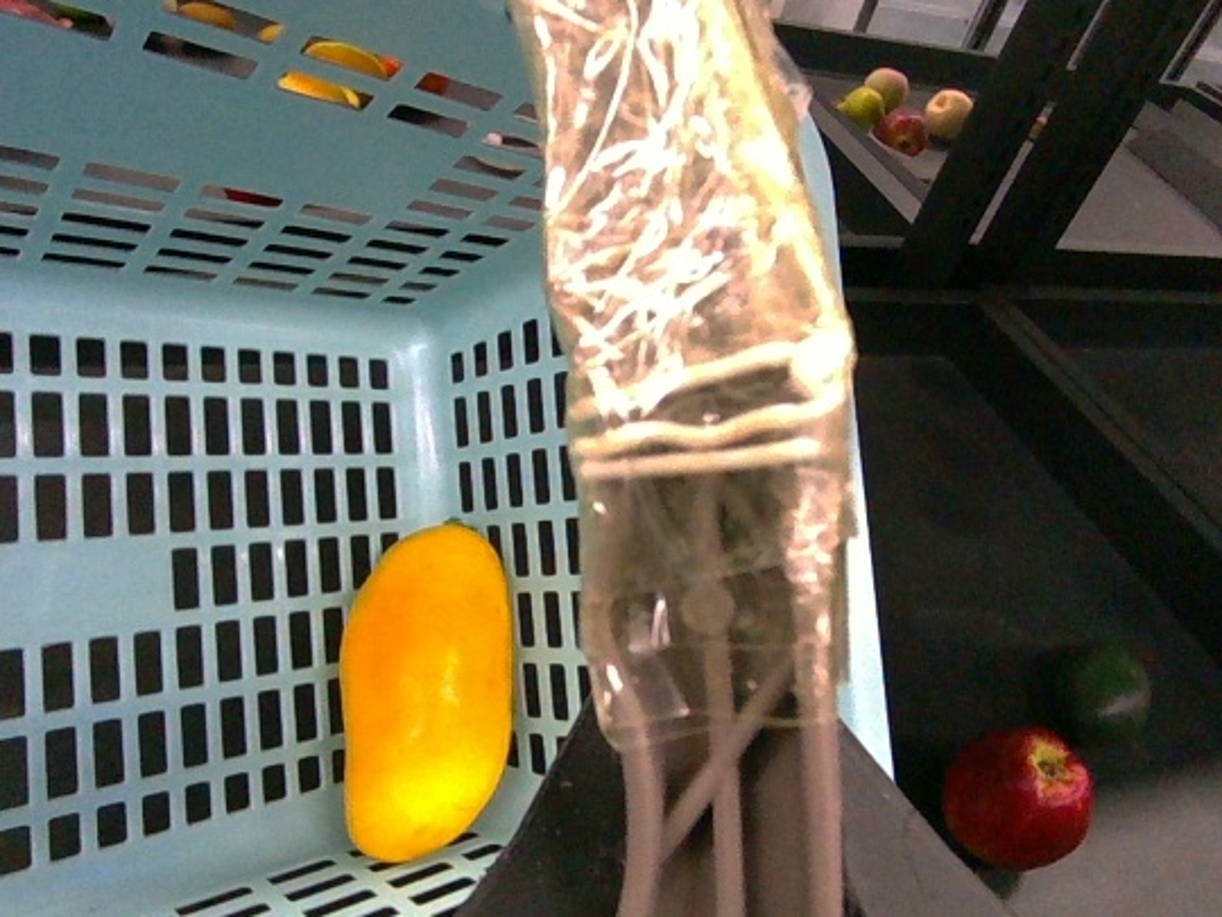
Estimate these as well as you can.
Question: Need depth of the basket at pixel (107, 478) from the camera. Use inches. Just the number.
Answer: 11.9

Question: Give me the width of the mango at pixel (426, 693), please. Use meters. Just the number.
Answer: 0.060

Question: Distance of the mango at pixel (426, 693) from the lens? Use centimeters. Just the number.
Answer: 29.6

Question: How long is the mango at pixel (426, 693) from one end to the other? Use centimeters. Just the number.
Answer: 11.2

